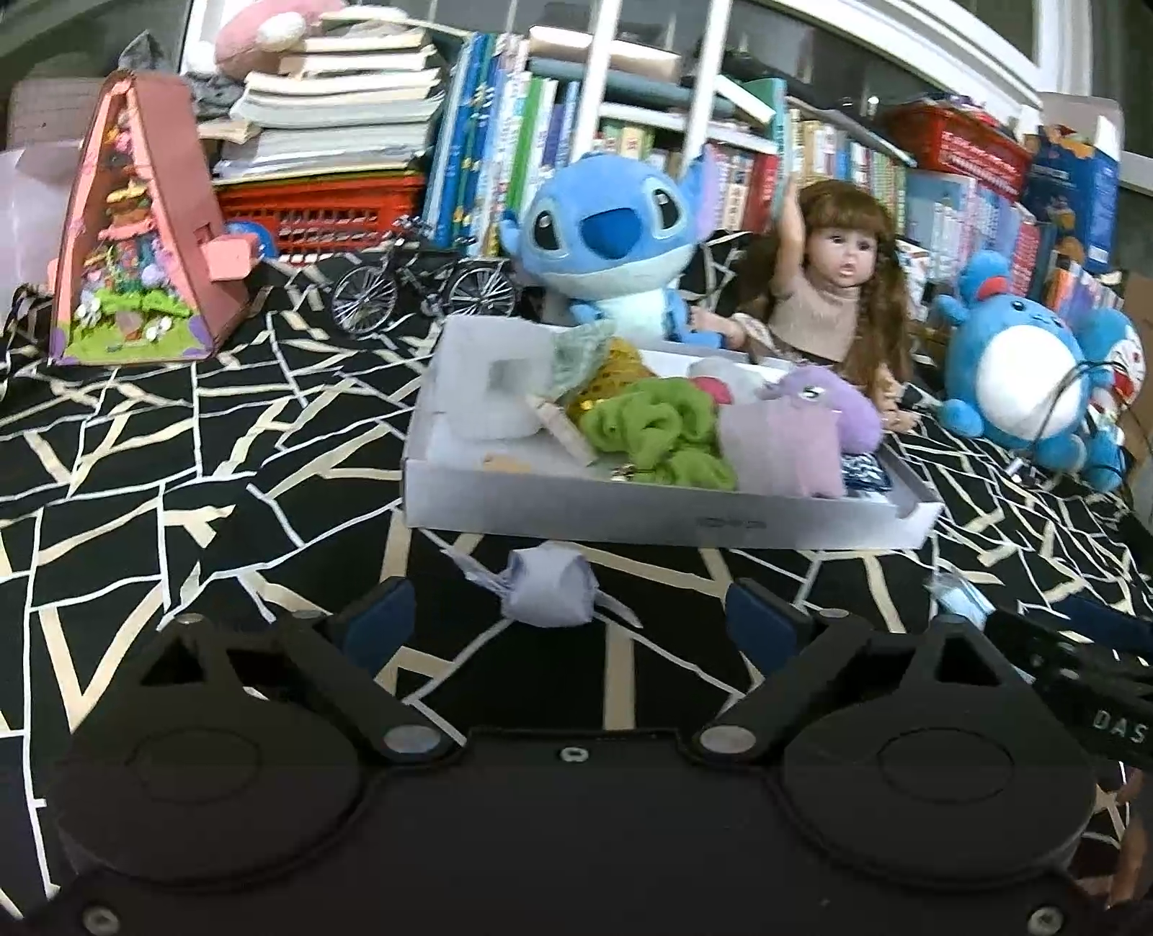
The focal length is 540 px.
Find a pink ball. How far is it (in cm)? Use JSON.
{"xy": [710, 384], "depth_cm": 29.6}
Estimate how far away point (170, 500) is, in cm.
20.6
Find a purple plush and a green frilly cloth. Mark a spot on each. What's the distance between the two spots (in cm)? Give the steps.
Purple plush: pixel (858, 427), depth ≈ 28.9 cm
Green frilly cloth: pixel (662, 424), depth ≈ 26.9 cm
Difference in the image plane ≈ 12.5 cm
Depth difference = 28.9 − 26.9 = 2.0 cm
Total distance = √(difference in the image plane² + depth difference²) = √(12.5² + 2.0²) = 12.7 cm
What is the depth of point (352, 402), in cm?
32.1
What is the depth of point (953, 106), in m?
0.474
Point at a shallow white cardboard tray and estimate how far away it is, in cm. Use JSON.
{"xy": [570, 502], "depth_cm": 23.0}
